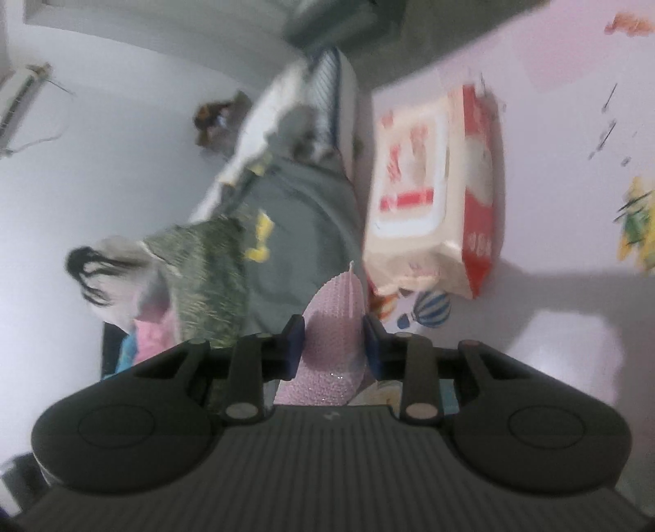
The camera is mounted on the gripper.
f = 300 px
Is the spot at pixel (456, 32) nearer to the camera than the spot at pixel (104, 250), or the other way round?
The spot at pixel (456, 32).
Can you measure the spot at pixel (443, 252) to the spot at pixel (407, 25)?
Around 146.5 cm.
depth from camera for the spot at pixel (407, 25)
Around 112.9 cm.
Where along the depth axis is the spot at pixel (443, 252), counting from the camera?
Around 20.6 cm.
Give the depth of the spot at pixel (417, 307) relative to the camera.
Around 27.8 cm.
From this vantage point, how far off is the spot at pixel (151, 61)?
Around 201.8 cm.
